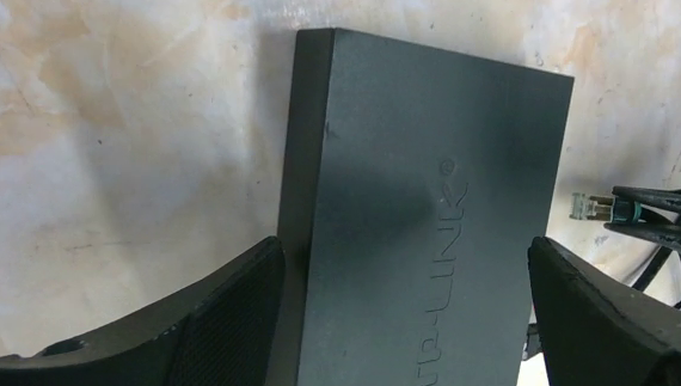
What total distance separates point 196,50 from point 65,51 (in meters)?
0.030

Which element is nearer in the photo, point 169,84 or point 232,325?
point 232,325

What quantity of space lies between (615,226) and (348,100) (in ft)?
0.526

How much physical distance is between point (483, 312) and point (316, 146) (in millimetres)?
92

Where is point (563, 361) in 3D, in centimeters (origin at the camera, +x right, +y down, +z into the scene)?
(5.0, 3.8, 11.1)

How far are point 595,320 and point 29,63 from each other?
5.39 inches

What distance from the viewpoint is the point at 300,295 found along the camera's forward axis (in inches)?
5.95

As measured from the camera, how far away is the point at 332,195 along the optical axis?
0.144 metres

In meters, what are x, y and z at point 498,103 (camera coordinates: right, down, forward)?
(0.052, -0.030, 0.165)

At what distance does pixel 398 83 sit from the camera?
145 millimetres

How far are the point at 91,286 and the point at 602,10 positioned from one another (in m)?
0.220

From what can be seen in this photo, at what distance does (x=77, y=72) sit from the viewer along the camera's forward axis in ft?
0.440

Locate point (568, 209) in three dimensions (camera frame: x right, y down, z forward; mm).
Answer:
(108, 8, 233)

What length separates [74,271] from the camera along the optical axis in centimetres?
14.5

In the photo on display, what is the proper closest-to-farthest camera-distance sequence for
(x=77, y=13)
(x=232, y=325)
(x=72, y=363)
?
1. (x=72, y=363)
2. (x=232, y=325)
3. (x=77, y=13)

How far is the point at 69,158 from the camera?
138mm

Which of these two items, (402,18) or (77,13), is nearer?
(77,13)

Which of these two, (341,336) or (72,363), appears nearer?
(72,363)

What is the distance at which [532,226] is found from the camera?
0.187 metres

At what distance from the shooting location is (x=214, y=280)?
0.113 metres

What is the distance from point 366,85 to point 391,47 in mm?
13

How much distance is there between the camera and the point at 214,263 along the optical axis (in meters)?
0.161

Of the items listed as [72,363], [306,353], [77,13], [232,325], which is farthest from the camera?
[306,353]
